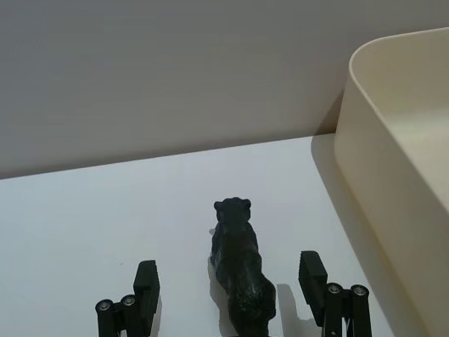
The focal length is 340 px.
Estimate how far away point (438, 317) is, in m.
0.157
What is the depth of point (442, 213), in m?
0.140
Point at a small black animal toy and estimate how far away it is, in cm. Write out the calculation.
Pixel: (238, 263)
Opposite edges: (216, 275), (261, 263)
Size in pixels = √((261 - 216)² + (275 - 263)²) = 47 px
Actual size ≈ 2.4 cm
Distance = focal length × actual size / size in pixels = 340 × 2.4 / 47 = 17.4 cm
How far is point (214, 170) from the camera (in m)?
0.258
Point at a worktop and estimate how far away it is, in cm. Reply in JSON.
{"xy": [42, 255], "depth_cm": 20.9}
